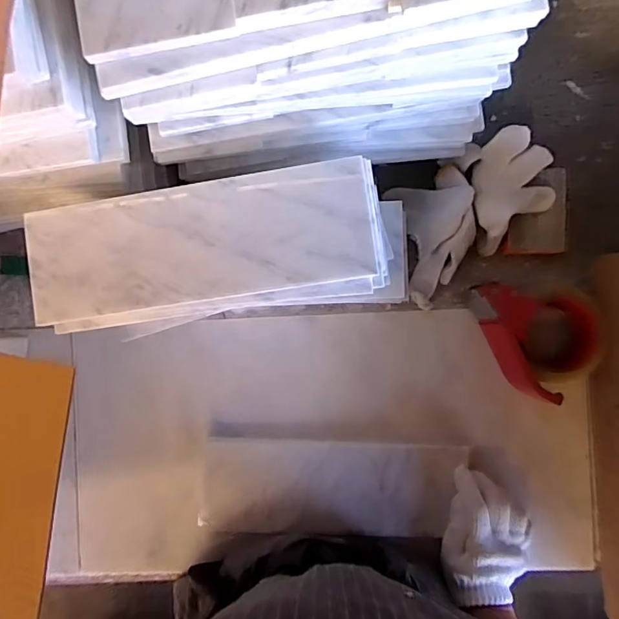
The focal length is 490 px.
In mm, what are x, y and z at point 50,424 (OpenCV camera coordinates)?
(-222, 99, 417)

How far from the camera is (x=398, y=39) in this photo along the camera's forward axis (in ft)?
1.123

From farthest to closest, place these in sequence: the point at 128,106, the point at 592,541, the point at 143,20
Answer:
the point at 592,541
the point at 128,106
the point at 143,20

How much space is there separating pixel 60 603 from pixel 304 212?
1.589m

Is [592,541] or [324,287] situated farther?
[592,541]

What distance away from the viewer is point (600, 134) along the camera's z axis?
567mm

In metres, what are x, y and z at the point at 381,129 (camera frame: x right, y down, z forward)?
(0.069, -0.173, 0.467)

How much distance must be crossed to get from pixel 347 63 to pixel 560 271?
0.351 metres

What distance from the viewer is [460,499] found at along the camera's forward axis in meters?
0.524

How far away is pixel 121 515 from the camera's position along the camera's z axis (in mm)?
586

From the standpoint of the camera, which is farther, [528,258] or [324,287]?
[528,258]

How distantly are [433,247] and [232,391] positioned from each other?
29.1 cm

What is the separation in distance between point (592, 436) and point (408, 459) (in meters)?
0.209

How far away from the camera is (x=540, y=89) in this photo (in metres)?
0.572

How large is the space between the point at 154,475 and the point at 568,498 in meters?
0.482

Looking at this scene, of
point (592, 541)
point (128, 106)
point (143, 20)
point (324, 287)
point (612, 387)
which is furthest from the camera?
point (592, 541)

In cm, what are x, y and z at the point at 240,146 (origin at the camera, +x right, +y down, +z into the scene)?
(-6.7, -15.8, 47.2)

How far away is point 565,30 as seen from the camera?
0.581 metres

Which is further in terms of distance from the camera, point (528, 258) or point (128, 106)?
point (528, 258)

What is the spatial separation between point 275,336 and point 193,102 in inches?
11.43

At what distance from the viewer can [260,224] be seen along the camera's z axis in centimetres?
41.8

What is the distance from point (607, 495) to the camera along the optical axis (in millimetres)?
521

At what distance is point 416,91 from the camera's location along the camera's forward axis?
1.367 feet
